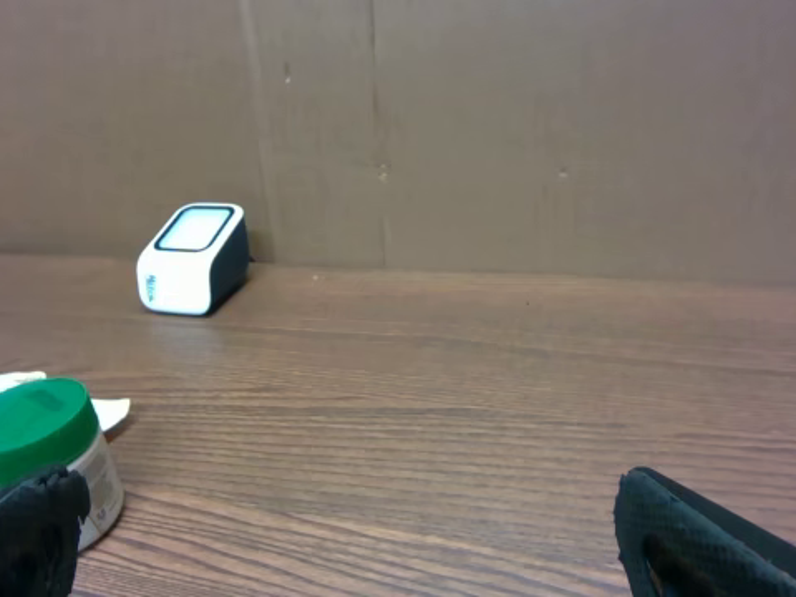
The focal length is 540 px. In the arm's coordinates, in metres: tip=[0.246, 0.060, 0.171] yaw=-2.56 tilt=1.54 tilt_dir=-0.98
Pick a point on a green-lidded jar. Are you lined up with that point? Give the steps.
Green-lidded jar: at (27, 431)
Spot straight below the gripper: below the image
Offset right in the image ≈ -0.182 m
Offset up in the image ≈ 0.146 m
Image right, in the arm's axes = (cos(yaw), sin(yaw)) = (cos(-2.56), sin(-2.56)) = (-0.836, -0.549)
Image up, in the arm's axes = (-sin(yaw), cos(yaw)) = (0.549, -0.836)
Move = offset right × image right + offset up × image up = -0.182 × (-0.836, -0.549) + 0.146 × (0.549, -0.836) = (0.232, -0.022) m
New position = tip + move = (0.246, 0.060) + (0.232, -0.022) = (0.478, 0.038) m
Distance to move = √(0.232² + (-0.022)²) = 0.233 m
Lined up (within 0.02 m)? 0.233 ≥ 0.02, so no
